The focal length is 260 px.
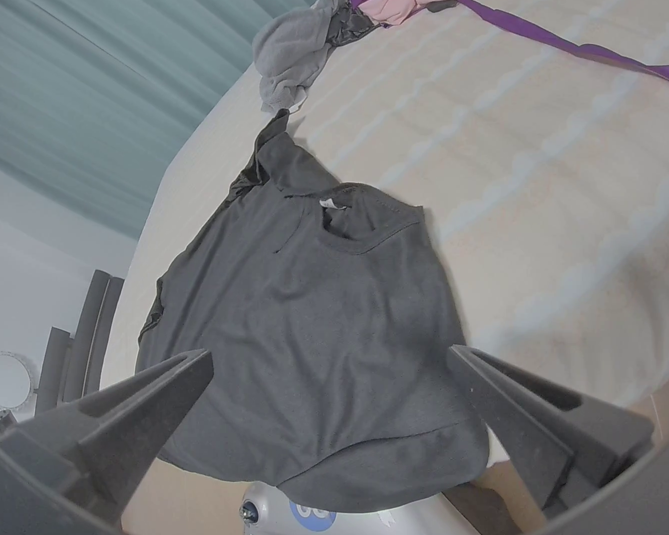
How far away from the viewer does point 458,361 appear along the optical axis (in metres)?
0.089

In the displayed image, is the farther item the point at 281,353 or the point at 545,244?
the point at 281,353

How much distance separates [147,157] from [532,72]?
87.50 inches

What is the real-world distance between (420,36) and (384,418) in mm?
415

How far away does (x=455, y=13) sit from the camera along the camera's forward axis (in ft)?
0.723

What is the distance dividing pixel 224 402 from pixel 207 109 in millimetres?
1774

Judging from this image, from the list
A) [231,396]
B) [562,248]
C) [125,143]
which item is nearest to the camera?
[562,248]

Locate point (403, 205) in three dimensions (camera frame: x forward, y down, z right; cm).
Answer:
(18.8, -4.6, 5.2)

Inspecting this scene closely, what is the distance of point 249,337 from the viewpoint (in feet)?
0.866

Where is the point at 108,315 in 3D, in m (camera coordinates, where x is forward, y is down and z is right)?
(1.847, 0.506, -1.992)

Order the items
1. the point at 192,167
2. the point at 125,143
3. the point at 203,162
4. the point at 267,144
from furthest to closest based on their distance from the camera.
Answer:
the point at 125,143 > the point at 192,167 > the point at 203,162 > the point at 267,144

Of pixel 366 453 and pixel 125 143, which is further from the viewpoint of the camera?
pixel 125 143

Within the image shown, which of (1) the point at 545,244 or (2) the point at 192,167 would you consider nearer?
(1) the point at 545,244

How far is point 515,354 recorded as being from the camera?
0.398 ft

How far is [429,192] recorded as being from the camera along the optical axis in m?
0.185

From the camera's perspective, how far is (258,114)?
51.6 cm

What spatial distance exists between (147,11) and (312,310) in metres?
1.796

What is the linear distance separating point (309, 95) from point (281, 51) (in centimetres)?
10.2

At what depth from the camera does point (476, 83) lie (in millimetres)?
180

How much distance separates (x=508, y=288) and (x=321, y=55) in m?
0.506

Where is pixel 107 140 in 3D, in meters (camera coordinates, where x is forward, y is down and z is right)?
(1.341, -0.866, -1.673)

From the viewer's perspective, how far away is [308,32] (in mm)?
359

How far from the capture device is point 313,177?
0.883 feet
